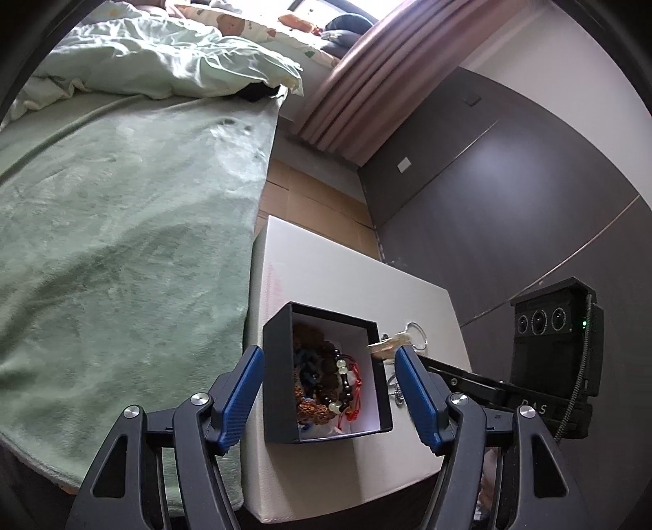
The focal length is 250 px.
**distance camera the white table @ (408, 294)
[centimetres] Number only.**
44.5

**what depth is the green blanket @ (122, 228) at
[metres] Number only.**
0.192

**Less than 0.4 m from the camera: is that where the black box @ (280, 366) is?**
yes

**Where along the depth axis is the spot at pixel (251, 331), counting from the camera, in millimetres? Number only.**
249

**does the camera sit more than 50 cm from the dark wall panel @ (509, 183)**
yes

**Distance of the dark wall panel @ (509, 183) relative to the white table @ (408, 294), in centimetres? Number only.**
78.5

